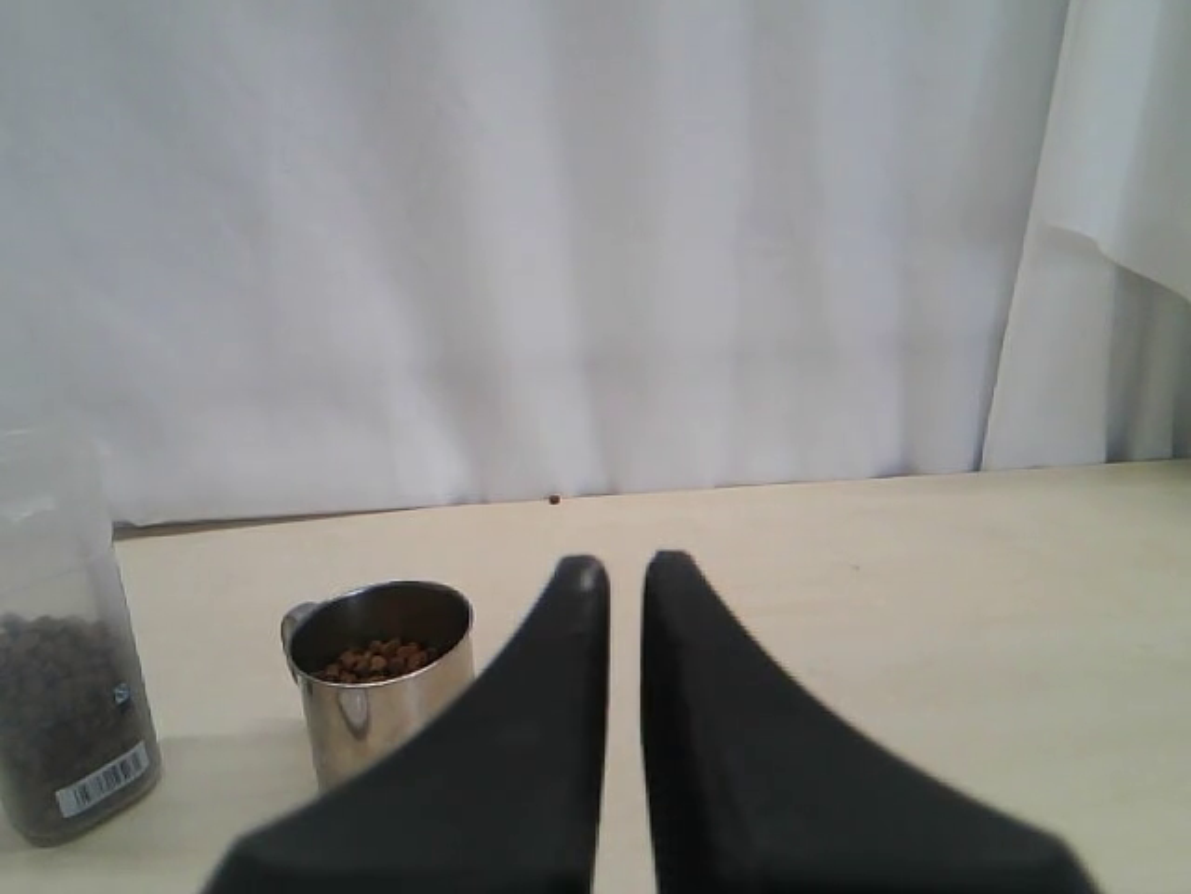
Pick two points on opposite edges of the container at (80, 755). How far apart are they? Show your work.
Physical size ≈ 17.7 cm
Edges: (80, 438), (80, 833)
Size in the image = 833 - 438 = 395 px
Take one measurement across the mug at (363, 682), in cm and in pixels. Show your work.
Physical size ≈ 7.3 cm
Edges: (302, 698), (472, 655)
Size in the image = √((472 - 302)² + (698 - 655)²) = 175 px
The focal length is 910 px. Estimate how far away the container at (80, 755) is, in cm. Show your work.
Distance from the camera = focal length × physical size / size in the image = 910 × 17.7 / 395 = 40.8 cm
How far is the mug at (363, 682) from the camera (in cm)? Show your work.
Distance from the camera = focal length × physical size / size in the image = 910 × 7.3 / 175 = 38.0 cm
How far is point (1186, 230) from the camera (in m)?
0.675
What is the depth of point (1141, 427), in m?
0.759
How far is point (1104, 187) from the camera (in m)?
0.665
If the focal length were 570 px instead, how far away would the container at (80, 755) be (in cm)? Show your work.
Distance from the camera = focal length × physical size / size in the image = 570 × 17.7 / 395 = 25.5 cm
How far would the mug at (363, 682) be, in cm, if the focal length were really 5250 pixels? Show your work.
Distance from the camera = focal length × physical size / size in the image = 5250 × 7.3 / 175 = 219.0 cm
